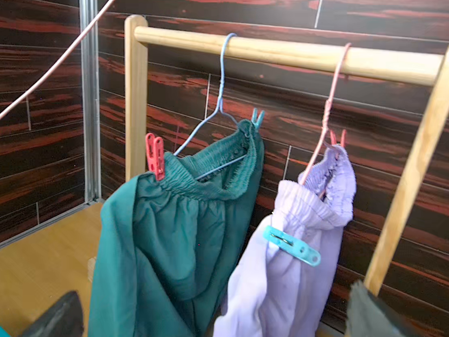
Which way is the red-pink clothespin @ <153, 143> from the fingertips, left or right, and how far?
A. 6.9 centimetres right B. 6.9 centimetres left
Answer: B. 6.9 centimetres left
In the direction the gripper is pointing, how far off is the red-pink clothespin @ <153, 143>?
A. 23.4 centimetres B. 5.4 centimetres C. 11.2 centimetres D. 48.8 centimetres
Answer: A. 23.4 centimetres
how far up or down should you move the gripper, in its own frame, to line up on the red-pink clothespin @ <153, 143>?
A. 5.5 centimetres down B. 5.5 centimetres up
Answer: A. 5.5 centimetres down
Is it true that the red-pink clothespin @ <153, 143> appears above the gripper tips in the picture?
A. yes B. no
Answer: A. yes
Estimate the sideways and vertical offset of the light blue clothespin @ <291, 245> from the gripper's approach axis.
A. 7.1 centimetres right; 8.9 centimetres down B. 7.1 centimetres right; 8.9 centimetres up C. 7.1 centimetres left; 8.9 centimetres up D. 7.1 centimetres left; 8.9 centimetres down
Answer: A. 7.1 centimetres right; 8.9 centimetres down
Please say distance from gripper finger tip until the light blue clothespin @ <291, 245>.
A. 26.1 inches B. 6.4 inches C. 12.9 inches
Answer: B. 6.4 inches
